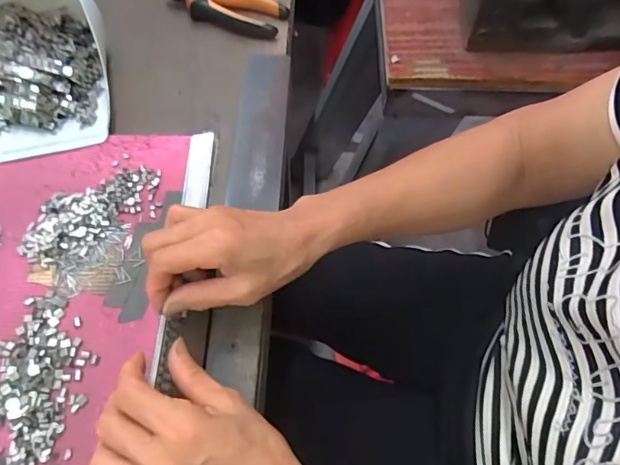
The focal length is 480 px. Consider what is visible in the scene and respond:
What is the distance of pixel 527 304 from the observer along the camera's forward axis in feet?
1.150

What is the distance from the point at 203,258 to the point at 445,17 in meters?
0.481

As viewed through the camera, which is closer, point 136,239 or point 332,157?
point 136,239

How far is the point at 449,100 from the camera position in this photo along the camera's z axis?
1.959 feet

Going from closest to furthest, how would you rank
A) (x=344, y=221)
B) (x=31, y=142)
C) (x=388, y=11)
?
1. (x=344, y=221)
2. (x=31, y=142)
3. (x=388, y=11)

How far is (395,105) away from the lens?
60.5 centimetres

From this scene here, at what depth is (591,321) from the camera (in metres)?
0.274

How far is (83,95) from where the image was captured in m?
0.473

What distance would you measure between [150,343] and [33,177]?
0.679 ft

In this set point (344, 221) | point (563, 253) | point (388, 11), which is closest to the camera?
point (563, 253)

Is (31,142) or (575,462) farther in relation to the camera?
(31,142)

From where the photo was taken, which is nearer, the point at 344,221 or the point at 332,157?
the point at 344,221

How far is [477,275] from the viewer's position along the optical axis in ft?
1.927

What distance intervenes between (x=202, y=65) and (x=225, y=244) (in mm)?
292

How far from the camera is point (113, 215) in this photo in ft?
1.358

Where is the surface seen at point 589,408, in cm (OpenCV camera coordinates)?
(15.2, 9.6, 27.9)

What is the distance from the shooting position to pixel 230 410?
29.8 cm

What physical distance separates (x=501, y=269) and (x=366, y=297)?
16.0cm

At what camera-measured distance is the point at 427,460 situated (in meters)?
0.482

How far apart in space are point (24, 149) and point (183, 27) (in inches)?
8.97

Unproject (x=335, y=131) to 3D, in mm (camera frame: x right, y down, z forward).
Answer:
(55, -228, 1078)

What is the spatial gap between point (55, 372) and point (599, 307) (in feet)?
1.167

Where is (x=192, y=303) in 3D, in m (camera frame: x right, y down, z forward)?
(-0.083, 0.049, 0.333)
